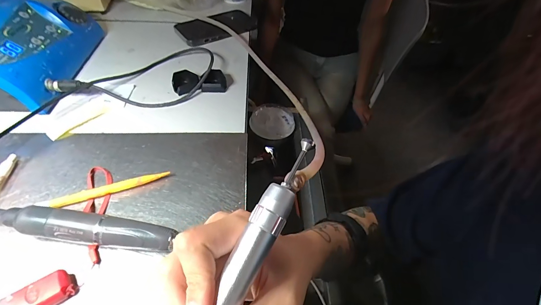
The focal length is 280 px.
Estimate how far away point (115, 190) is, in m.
0.29
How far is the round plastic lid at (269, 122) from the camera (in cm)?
52.7
